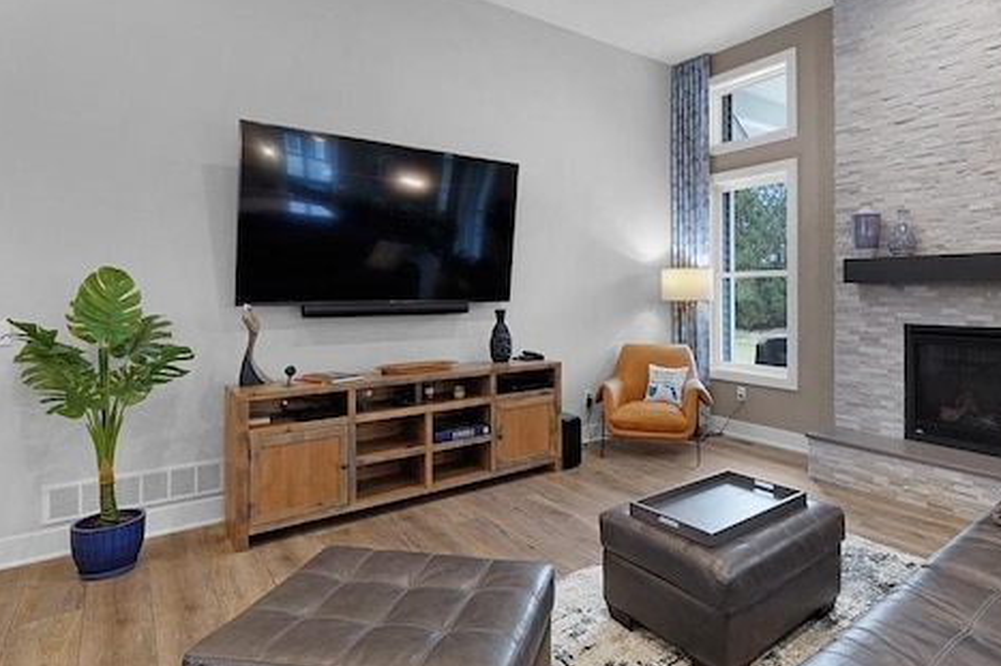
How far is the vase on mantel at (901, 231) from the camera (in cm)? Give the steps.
Endpoints: (902, 207), (902, 255)
Physical size ≈ 32.2 cm
Apparent size = 255 − 207 = 48 px
Focal length ≈ 590 px
Depth = focal length × physical size / apparent size = 590 × 32.2 / 48 = 395.8 cm
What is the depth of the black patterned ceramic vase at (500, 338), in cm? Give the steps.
Endpoints: (500, 308), (500, 363)
Physical size ≈ 37.8 cm
Apparent size = 363 − 308 = 55 px
Depth = focal length × physical size / apparent size = 590 × 37.8 / 55 = 405.5 cm
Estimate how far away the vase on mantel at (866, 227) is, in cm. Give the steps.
Endpoints: (867, 204), (865, 254)
Physical size ≈ 34.6 cm
Apparent size = √((867 − 865)² + (254 − 204)²) = 50 px
Depth = focal length × physical size / apparent size = 590 × 34.6 / 50 = 408.3 cm
